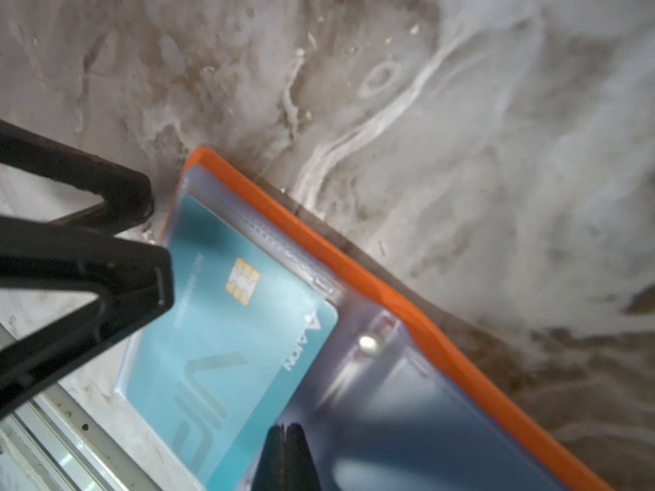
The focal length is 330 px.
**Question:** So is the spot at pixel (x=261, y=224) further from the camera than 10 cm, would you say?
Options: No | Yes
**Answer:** No

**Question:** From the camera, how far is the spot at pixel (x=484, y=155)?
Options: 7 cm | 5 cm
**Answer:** 7 cm

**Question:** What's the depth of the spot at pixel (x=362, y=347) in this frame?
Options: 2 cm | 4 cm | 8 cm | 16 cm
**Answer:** 8 cm

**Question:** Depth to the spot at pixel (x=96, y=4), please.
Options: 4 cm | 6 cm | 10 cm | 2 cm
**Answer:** 10 cm

